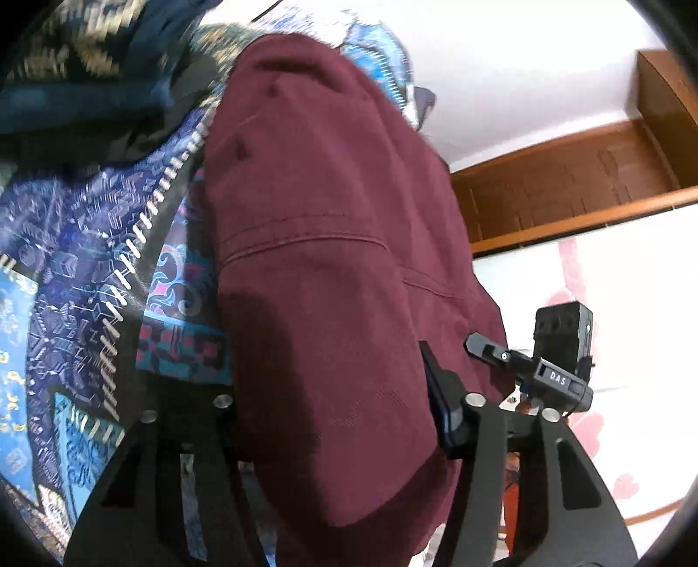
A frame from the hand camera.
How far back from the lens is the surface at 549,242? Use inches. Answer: 38.1in
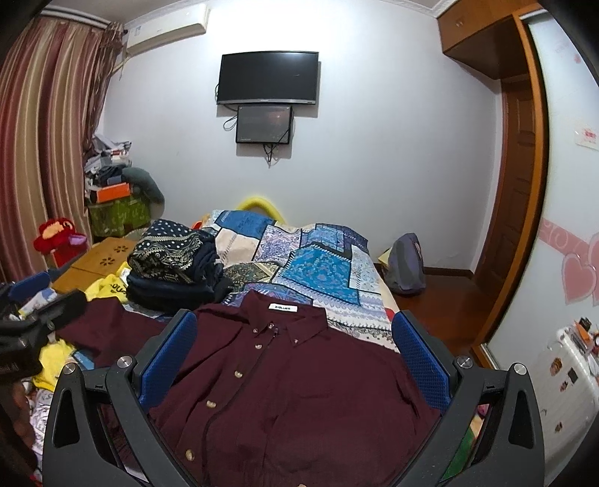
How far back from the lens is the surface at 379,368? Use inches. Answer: 15.1in
